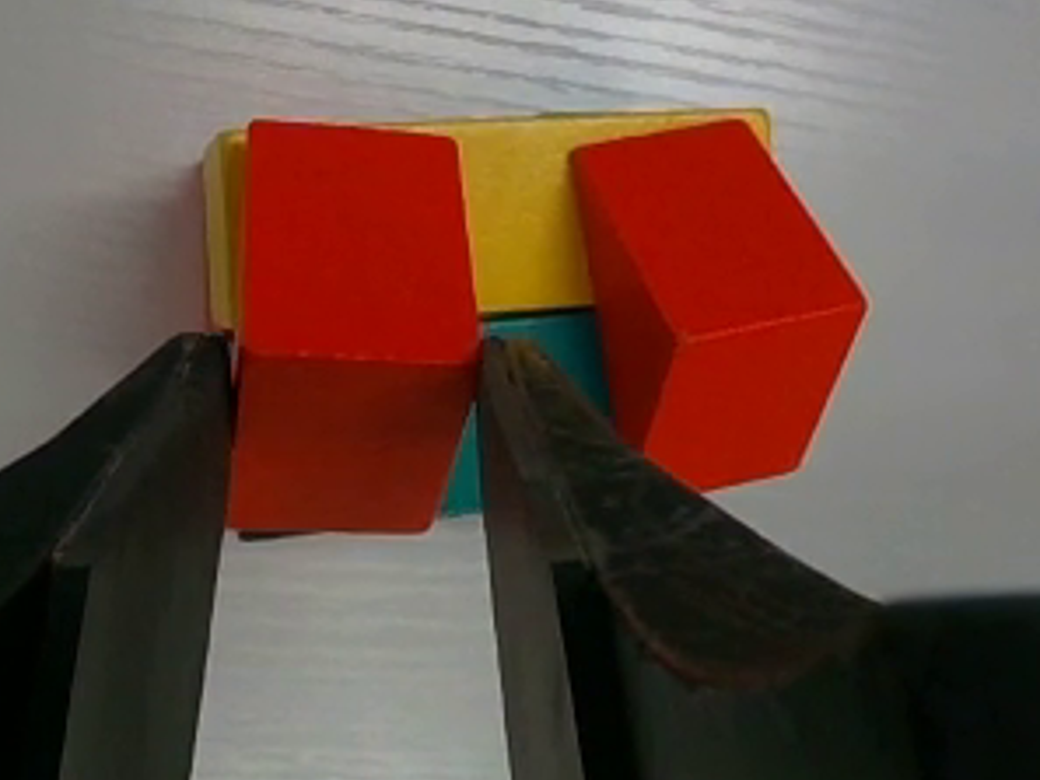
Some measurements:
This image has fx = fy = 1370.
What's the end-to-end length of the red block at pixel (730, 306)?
47mm
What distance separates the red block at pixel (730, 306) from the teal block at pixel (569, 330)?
25mm
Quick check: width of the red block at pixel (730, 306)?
31mm
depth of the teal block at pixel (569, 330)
179mm
